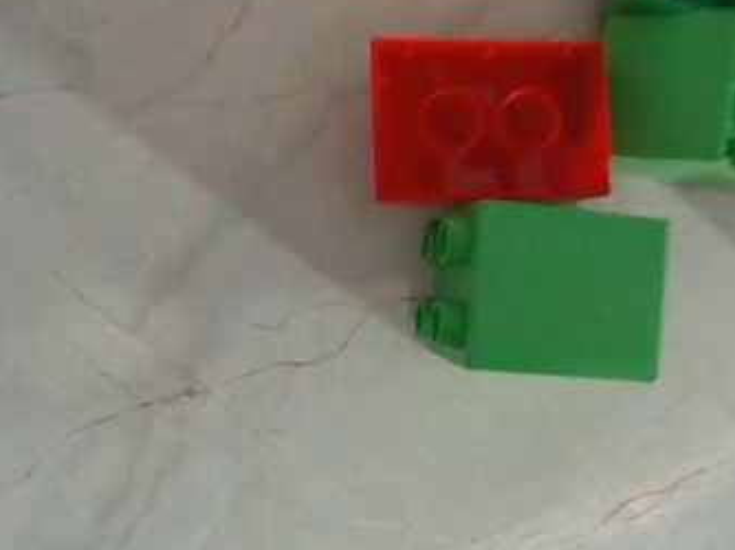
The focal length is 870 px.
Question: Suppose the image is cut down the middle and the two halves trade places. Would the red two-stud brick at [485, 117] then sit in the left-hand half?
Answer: yes

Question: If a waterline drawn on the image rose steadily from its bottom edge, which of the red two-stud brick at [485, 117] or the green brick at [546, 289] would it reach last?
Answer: the red two-stud brick

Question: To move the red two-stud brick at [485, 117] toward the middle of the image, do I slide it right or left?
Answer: left

